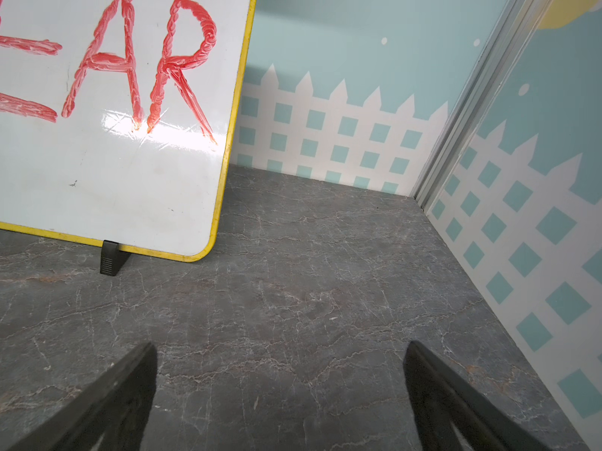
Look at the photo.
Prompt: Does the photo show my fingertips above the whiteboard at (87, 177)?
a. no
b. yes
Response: a

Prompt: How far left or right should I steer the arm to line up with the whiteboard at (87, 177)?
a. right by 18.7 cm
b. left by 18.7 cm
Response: b

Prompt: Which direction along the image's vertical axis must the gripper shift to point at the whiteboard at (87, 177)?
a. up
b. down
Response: a

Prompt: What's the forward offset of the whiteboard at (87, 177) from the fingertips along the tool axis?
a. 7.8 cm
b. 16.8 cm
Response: b

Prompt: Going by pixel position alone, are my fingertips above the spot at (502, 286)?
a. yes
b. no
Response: b

